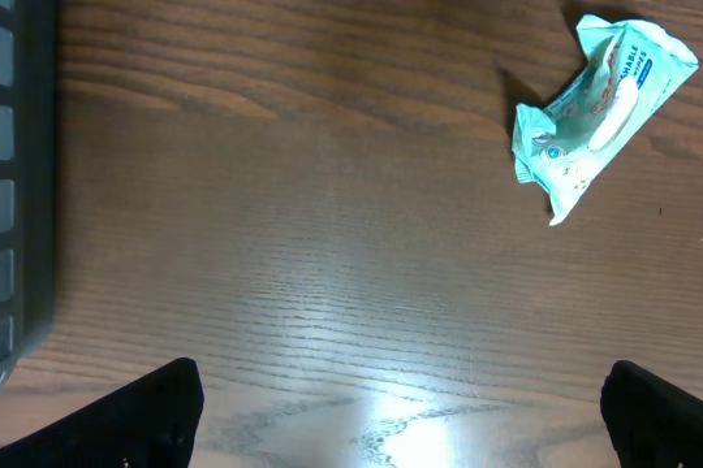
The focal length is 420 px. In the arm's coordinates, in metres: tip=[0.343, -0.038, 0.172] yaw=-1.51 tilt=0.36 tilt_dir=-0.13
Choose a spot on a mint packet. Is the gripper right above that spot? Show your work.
Mint packet: at (570, 137)
Where the gripper would land: (377, 257)
Offset right in the picture ≈ 0.109 m
Offset up in the picture ≈ 0.075 m
Picture right, in the arm's axes = (cos(yaw), sin(yaw)) = (cos(-1.51), sin(-1.51)) = (0.061, -0.998)
Picture up, in the arm's axes = (-sin(yaw), cos(yaw)) = (0.998, 0.061)
Move = offset right × picture right + offset up × picture up = 0.109 × (0.061, -0.998) + 0.075 × (0.998, 0.061) = (0.081, -0.104) m
New position = tip + move = (0.343, -0.038) + (0.081, -0.104) = (0.424, -0.142) m
Distance to move = √(0.081² + (-0.104)²) = 0.132 m
Lined up (within 0.02 m)? 0.132 ≥ 0.02, so no
